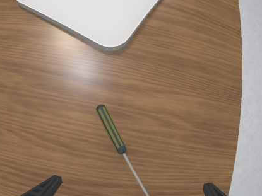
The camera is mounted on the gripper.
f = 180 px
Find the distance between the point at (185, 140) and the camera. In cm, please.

26.1

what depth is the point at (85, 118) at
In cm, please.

24.8

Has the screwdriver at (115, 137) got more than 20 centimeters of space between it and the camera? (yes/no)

Yes

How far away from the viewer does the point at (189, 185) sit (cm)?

25.0

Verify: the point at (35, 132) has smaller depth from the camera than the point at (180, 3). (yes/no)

Yes

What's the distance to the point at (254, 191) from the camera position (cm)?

91.4

